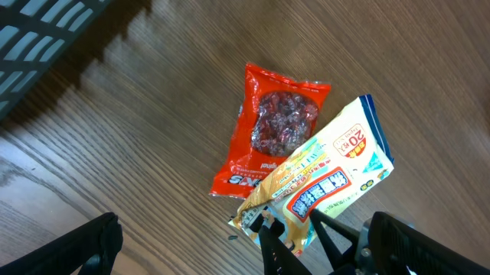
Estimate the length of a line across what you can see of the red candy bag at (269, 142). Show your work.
Actual span: about 12.9 cm
Edges: (257, 184), (288, 78)
Apparent span = sqrt((288 - 257)^2 + (184 - 78)^2) = 110 px
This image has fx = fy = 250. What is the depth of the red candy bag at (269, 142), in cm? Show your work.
Depth = focal length * actual span / apparent span = 250 * 12.9 / 110 = 29.3 cm
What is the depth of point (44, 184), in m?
0.28
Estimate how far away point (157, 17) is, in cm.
26.7
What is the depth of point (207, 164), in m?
0.31
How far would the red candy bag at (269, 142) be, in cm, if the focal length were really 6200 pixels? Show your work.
Depth = focal length * actual span / apparent span = 6200 * 12.9 / 110 = 727.1 cm
